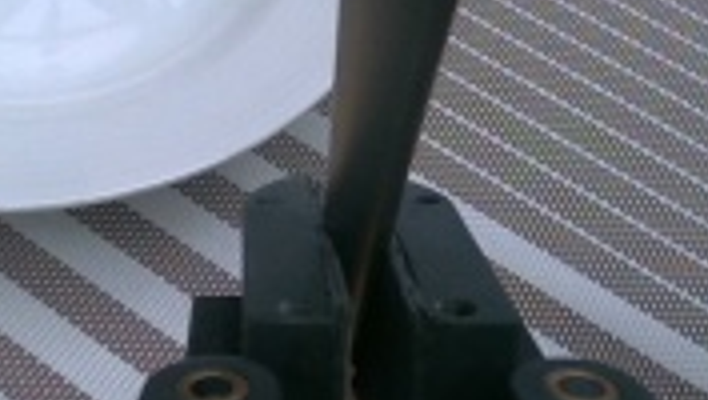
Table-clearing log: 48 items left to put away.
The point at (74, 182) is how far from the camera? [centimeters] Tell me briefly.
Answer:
The point at (74, 182) sits about 18.4 centimetres away.
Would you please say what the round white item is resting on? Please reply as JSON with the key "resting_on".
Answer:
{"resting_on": "striped woven mat"}
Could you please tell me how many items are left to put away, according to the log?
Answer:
48 items
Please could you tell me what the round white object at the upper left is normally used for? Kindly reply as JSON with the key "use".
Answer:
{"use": "serving or eating food"}
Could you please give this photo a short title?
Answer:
Gripper holding a dark rod beside a plate
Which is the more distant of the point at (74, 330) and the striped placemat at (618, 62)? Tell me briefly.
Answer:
Farther: the striped placemat at (618, 62)
